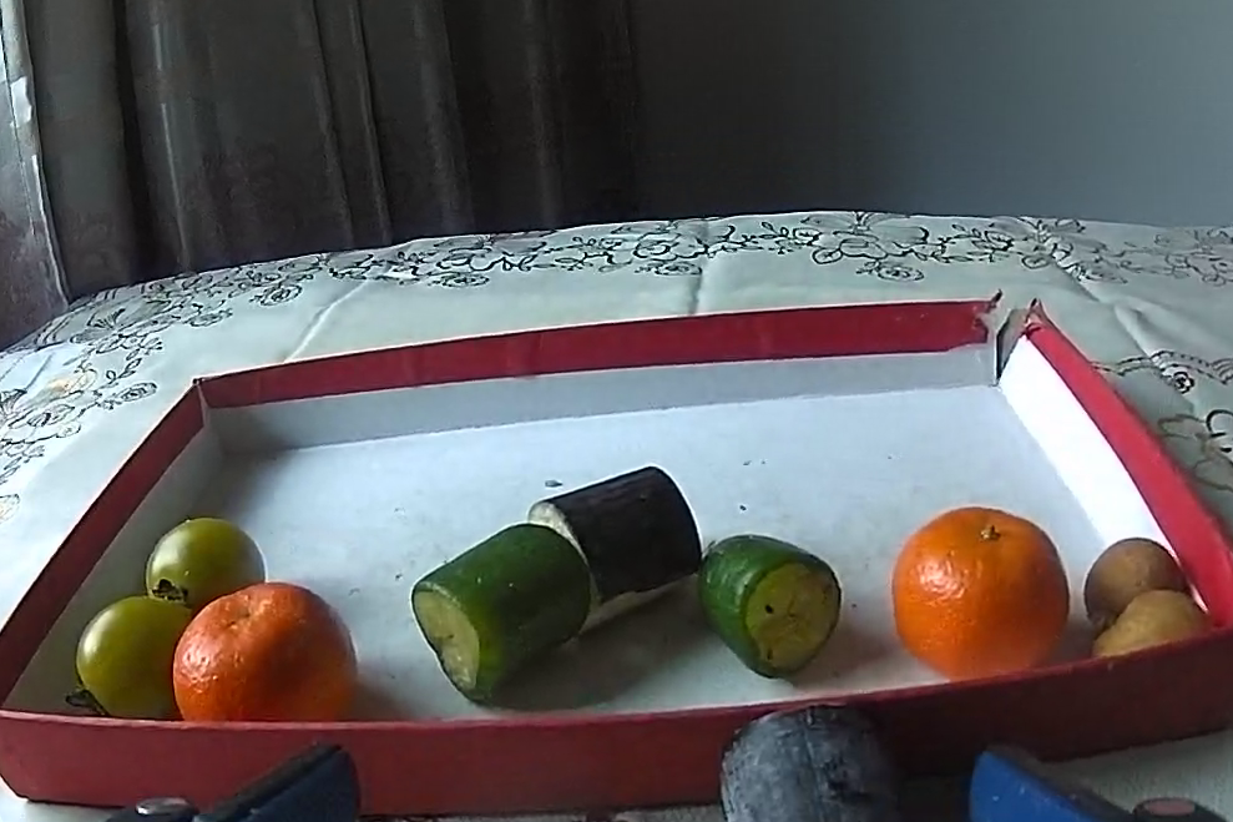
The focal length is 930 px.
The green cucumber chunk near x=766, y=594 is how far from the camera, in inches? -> 8.1 in.
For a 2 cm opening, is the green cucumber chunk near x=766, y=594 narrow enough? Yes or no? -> No.
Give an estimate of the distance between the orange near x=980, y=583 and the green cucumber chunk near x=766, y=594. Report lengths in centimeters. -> 4.8 cm.
